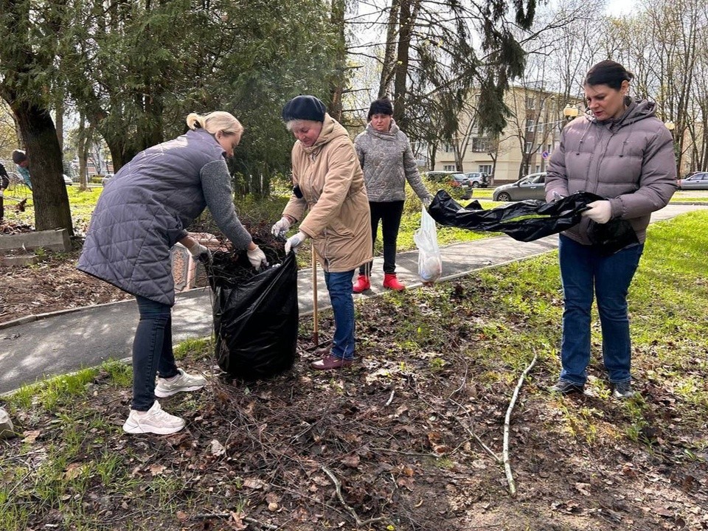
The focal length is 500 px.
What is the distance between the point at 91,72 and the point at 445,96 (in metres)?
7.43

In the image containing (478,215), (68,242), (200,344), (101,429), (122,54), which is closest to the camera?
(101,429)

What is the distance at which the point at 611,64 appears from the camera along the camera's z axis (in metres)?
2.61

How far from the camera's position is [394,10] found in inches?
440

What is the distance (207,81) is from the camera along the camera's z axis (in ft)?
21.8

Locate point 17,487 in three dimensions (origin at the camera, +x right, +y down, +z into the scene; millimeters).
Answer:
(-1515, 997, 2232)

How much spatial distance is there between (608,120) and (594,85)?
0.20m

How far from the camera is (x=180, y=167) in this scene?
248cm

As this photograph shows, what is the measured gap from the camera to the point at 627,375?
306 centimetres

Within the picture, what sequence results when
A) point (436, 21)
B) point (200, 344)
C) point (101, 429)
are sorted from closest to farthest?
point (101, 429), point (200, 344), point (436, 21)

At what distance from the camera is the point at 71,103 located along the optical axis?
627 cm

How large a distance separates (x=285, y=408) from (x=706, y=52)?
3607cm

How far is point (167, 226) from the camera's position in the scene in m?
2.46

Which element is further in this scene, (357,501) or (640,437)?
(640,437)

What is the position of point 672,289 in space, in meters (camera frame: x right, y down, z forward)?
(3.64, 0.27, 5.68)

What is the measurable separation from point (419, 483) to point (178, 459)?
118cm

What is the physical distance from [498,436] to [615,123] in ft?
5.94

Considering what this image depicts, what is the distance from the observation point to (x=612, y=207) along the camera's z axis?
8.52 ft

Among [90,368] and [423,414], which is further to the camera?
[90,368]

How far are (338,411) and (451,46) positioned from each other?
33.3ft

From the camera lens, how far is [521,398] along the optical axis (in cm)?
307

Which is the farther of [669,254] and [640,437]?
[669,254]

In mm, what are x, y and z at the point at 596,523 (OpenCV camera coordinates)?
(1019, 1084, 2086)
